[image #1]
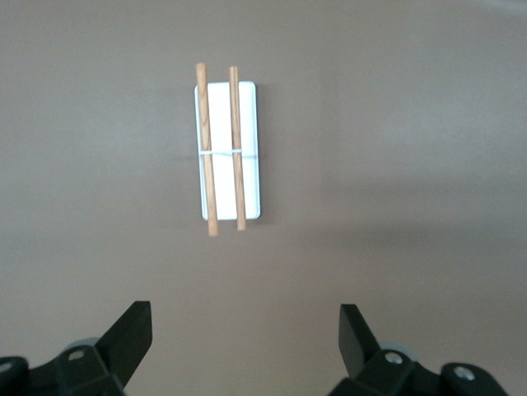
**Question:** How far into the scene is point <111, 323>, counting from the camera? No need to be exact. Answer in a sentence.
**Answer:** The camera sees point <111, 323> at a depth of 62 centimeters.

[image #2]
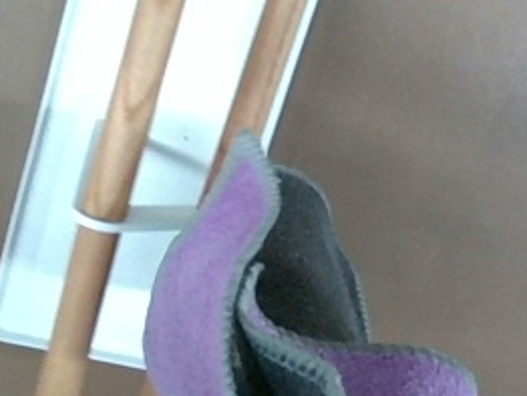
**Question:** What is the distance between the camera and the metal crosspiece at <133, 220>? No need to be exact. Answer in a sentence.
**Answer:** From the lens, the metal crosspiece at <133, 220> is about 27 centimeters away.

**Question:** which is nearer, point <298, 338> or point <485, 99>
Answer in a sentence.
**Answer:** Of point <298, 338> and point <485, 99>, the camera is closer to point <298, 338>.

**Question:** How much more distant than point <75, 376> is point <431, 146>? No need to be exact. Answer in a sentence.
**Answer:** From the camera, point <431, 146> is more distant than point <75, 376> by 12 centimeters.

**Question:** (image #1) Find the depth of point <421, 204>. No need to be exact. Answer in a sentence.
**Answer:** The range from the camera to point <421, 204> is 58 centimeters.

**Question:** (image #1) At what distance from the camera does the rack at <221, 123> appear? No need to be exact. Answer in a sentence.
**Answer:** Along the camera's viewing axis, the rack at <221, 123> is 57 centimeters out.

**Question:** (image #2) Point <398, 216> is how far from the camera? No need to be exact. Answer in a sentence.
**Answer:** The range from the camera to point <398, 216> is 42 centimeters.

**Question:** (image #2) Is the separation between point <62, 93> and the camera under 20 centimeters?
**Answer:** No.

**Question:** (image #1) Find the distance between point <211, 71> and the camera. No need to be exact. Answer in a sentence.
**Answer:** Point <211, 71> has a depth from the camera of 56 centimeters.

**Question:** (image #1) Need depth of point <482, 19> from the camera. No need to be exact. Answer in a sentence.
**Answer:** Measured from the camera, point <482, 19> is 54 centimeters away.

